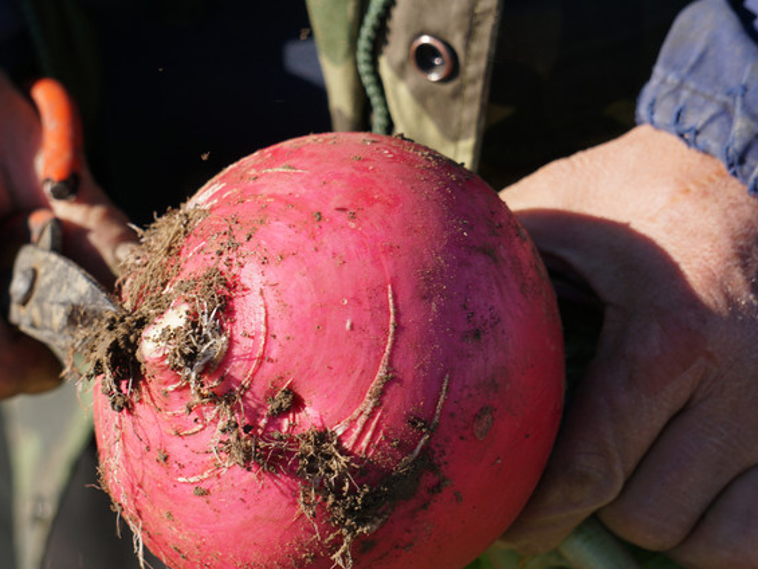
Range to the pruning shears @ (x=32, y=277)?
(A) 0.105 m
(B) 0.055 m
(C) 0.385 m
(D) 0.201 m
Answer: C
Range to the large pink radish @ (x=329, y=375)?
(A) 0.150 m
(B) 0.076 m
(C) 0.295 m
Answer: C
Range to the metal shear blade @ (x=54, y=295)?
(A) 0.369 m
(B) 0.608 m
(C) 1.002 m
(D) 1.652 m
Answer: A
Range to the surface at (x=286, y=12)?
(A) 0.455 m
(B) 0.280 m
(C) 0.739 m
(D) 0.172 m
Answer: A
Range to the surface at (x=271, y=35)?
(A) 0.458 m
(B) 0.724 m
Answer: A
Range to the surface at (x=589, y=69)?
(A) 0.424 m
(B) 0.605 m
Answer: A
